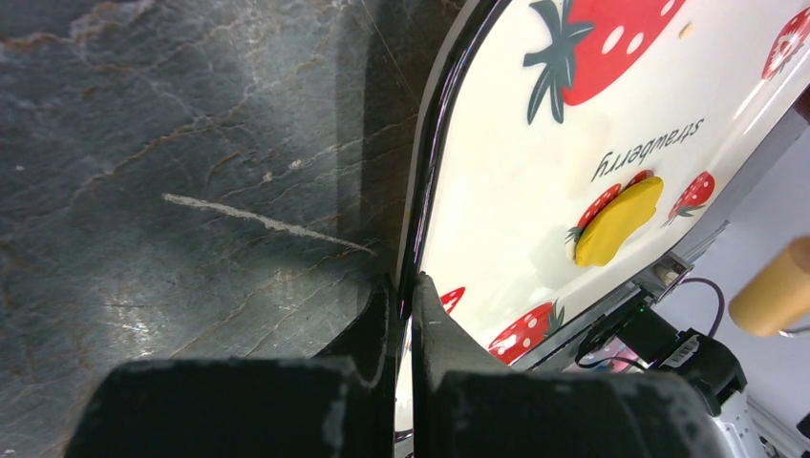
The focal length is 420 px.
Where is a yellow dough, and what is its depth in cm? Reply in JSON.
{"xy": [628, 212], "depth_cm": 25.4}
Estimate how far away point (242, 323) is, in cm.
12.0
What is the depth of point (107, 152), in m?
0.07
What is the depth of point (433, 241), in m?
0.15
